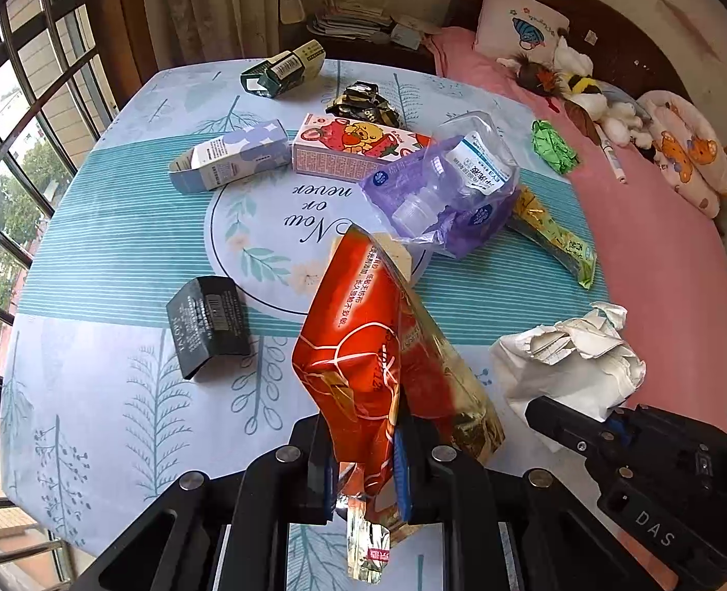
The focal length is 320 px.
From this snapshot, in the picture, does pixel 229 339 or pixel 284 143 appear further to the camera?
pixel 284 143

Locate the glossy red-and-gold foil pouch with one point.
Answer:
(359, 345)

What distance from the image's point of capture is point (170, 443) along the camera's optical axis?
0.177m

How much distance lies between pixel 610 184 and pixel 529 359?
2.739ft

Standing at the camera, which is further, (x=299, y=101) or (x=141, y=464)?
(x=299, y=101)

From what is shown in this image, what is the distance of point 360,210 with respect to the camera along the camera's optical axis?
0.277 metres

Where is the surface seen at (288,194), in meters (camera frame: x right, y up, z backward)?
(-0.067, 0.093, -0.274)

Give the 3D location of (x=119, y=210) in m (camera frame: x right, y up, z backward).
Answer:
(-0.248, 0.092, -0.247)

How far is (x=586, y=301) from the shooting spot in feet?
0.909

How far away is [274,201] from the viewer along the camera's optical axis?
0.268 m

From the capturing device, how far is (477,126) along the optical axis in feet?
0.679

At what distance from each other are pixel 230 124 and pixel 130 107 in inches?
8.63

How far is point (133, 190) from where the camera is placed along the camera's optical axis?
0.849 feet

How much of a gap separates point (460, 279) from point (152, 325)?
256 millimetres

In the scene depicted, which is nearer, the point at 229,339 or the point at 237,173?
the point at 229,339

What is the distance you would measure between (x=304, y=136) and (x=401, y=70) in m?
0.292

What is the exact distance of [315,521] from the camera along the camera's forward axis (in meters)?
0.063

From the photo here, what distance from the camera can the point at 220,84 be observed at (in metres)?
0.349
